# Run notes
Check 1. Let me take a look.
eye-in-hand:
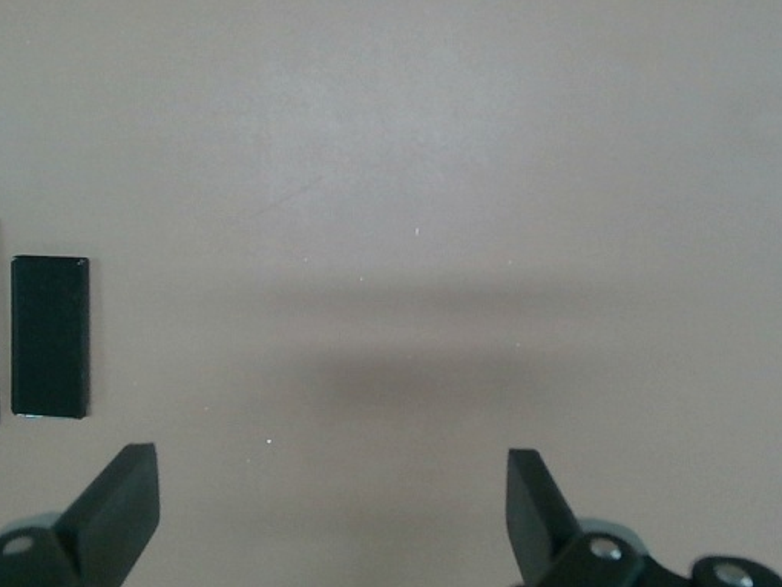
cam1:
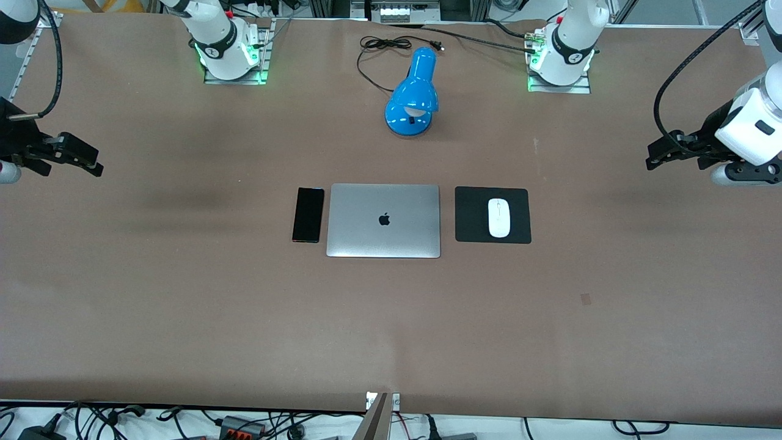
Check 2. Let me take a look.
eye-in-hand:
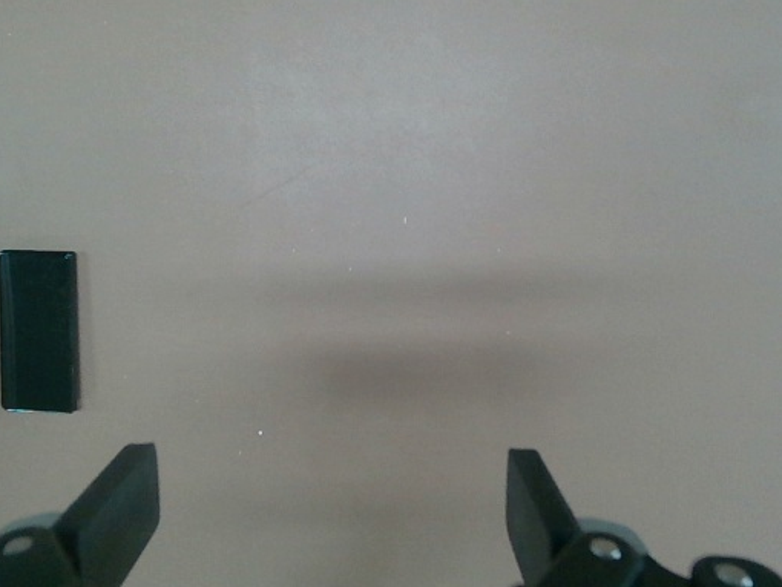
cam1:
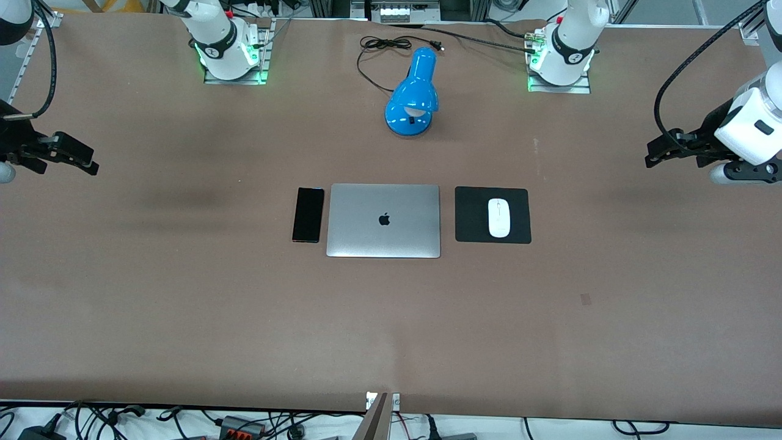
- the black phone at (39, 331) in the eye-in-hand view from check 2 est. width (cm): 7.7
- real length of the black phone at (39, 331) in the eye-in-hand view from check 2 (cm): 15.8
